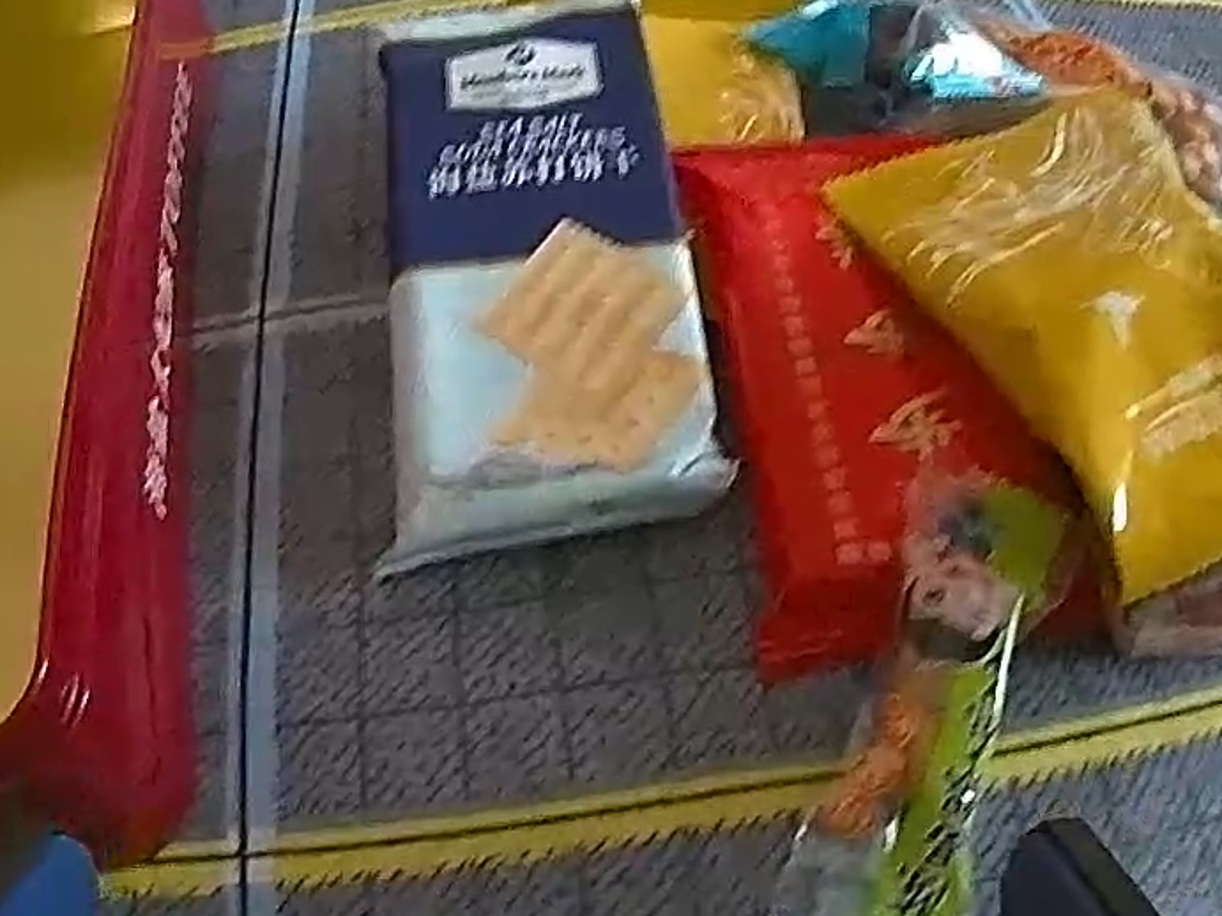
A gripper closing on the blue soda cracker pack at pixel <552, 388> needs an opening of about 5.2 centimetres.
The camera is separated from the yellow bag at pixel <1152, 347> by 15.3 centimetres.
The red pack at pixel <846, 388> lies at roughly 17.8 centimetres from the camera.
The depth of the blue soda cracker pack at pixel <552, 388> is 17.7 centimetres.
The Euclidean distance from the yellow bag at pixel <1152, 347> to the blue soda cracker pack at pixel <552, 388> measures 9.8 centimetres.
